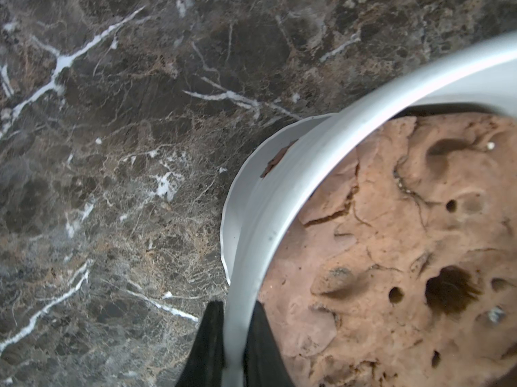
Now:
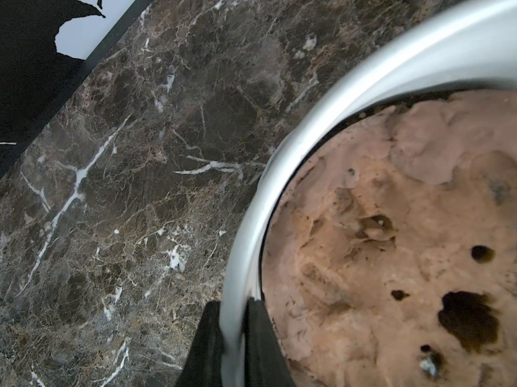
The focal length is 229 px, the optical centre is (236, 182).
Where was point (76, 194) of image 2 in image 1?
[52, 85]
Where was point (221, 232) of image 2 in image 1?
[222, 169]
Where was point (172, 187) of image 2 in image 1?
[177, 107]
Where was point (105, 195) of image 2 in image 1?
[92, 96]
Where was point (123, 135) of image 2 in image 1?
[128, 29]
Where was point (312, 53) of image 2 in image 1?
[362, 6]
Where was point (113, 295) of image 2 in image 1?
[81, 211]
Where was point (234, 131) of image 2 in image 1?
[261, 65]
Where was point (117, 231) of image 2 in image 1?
[99, 141]
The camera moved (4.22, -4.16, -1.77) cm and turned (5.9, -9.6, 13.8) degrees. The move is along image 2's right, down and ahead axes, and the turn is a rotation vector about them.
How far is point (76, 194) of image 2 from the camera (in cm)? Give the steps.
Same point in image 1: (52, 85)
Lens distortion: small, but non-square pixels can throw off triangulation
Depth by eye ≈ 30.0 cm
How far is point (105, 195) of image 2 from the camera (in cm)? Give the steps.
Same point in image 1: (92, 96)
Lens distortion: small, but non-square pixels can throw off triangulation
Depth by eye ≈ 29.0 cm
